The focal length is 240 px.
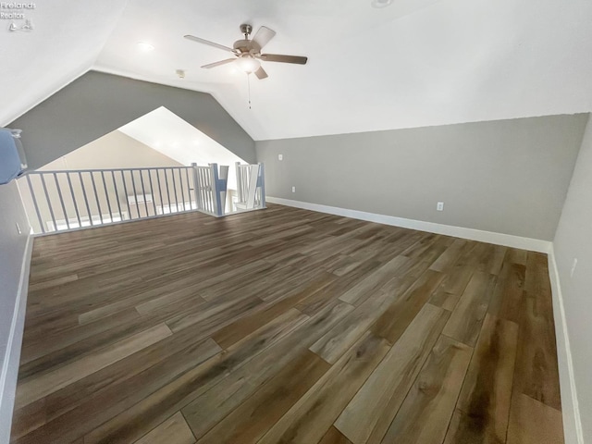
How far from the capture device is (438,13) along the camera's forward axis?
6.94 feet

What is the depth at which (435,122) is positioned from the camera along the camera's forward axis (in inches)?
124

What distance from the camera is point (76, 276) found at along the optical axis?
2.16m

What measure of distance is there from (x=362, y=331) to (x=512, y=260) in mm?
2114

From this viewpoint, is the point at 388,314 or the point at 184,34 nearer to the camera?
the point at 388,314

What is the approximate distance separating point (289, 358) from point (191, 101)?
206 inches

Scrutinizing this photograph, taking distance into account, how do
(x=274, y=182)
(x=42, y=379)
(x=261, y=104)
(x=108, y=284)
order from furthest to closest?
(x=274, y=182)
(x=261, y=104)
(x=108, y=284)
(x=42, y=379)

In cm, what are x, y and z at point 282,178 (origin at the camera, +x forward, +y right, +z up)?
(551, -31, 102)

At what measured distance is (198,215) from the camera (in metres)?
4.52

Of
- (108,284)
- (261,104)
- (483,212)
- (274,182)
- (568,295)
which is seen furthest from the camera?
(274,182)

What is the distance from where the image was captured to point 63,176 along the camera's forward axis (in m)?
5.77

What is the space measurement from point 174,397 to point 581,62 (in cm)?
366

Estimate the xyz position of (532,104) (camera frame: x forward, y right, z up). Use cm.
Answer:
(241, 240, 120)

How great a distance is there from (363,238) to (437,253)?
0.88 meters

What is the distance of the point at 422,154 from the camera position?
337 cm

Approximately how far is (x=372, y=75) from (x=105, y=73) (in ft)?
13.7

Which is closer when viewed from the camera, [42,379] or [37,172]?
[42,379]

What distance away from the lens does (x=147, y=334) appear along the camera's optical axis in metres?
1.44

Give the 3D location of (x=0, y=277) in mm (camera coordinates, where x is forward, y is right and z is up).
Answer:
(1302, -1620, -302)

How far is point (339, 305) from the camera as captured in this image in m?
1.71

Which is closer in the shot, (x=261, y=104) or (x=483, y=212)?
(x=483, y=212)

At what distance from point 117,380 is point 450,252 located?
3.02 meters

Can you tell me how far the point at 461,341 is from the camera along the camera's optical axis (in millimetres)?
1380
